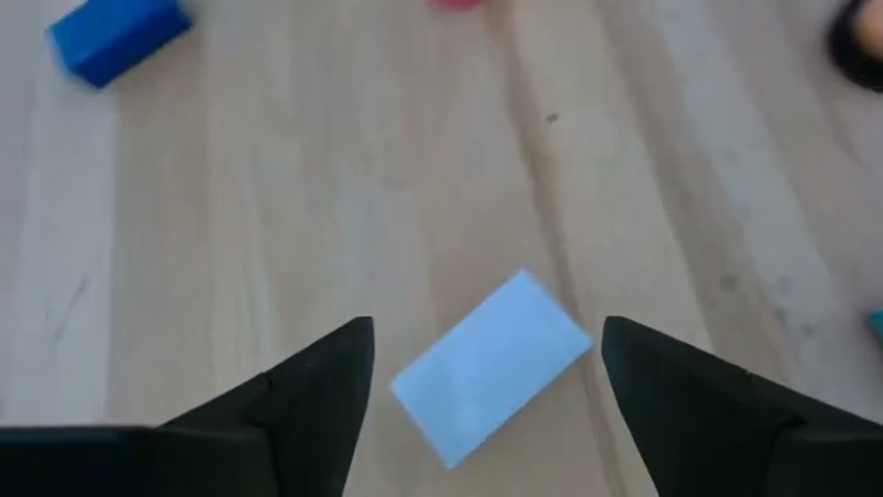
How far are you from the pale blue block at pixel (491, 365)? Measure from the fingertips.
approx 0.041 metres
